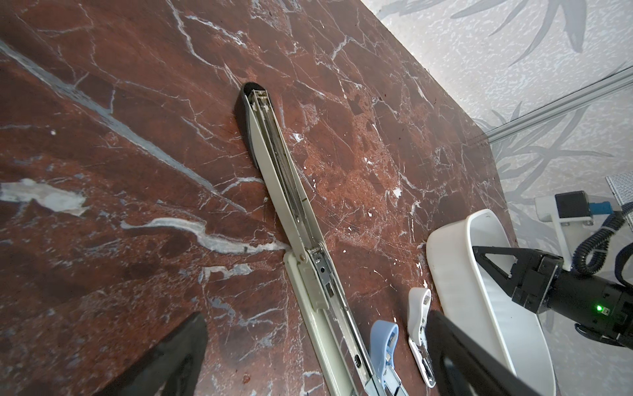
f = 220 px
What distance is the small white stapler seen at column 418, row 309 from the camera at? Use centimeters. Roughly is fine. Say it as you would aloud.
twenty-three centimetres
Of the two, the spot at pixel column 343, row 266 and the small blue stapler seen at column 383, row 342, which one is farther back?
the spot at pixel column 343, row 266
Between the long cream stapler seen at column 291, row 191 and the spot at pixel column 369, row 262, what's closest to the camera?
the long cream stapler seen at column 291, row 191
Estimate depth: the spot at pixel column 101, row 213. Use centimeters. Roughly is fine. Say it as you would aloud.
thirteen centimetres
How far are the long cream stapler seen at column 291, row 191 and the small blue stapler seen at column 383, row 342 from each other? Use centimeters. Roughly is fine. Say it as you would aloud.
thirteen centimetres
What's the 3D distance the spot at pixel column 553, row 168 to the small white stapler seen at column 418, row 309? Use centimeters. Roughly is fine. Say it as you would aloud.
seventy-seven centimetres
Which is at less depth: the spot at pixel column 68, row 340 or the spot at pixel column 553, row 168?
the spot at pixel column 68, row 340
